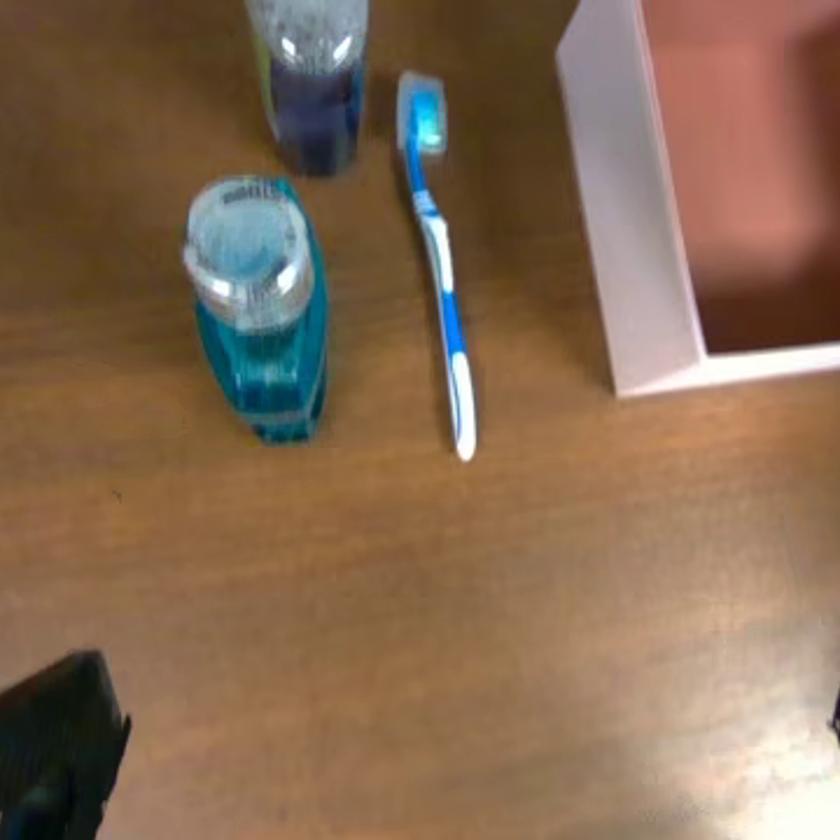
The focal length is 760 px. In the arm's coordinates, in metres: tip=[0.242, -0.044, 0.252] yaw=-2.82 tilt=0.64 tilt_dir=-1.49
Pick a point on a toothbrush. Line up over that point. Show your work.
Toothbrush: pixel (421, 92)
Where the gripper would land: (384, 581)
Error right in the picture ≈ 0.008 m
Error up in the picture ≈ 0.237 m
Picture right, in the arm's axes = (cos(yaw), sin(yaw)) = (cos(-2.82), sin(-2.82)) = (-0.949, -0.316)
Picture up, in the arm's axes = (-sin(yaw), cos(yaw)) = (0.316, -0.949)
Move = error right × picture right + error up × picture up = 0.008 × (-0.949, -0.316) + 0.237 × (0.316, -0.949) = (0.067, -0.227) m
New position = tip + move = (0.242, -0.044) + (0.067, -0.227) = (0.309, -0.271) m
Length of the move = √(0.067² + (-0.227)²) = 0.237 m
Lined up to begin with (within 0.02 m)? 0.237 ≥ 0.02, so no
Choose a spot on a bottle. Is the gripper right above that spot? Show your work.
Bottle: pixel (323, 82)
Where the gripper would land: (384, 581)
Error right in the picture ≈ -0.034 m
Error up in the picture ≈ 0.191 m
Picture right, in the arm's axes = (cos(yaw), sin(yaw)) = (cos(-2.82), sin(-2.82)) = (-0.949, -0.316)
Picture up, in the arm's axes = (-sin(yaw), cos(yaw)) = (0.316, -0.949)
Move = error right × picture right + error up × picture up = -0.034 × (-0.949, -0.316) + 0.191 × (0.316, -0.949) = (0.093, -0.171) m
New position = tip + move = (0.242, -0.044) + (0.093, -0.171) = (0.335, -0.215) m
Length of the move = √(0.093² + (-0.171)²) = 0.195 m
Lined up (within 0.02 m)? 0.195 ≥ 0.02, so no
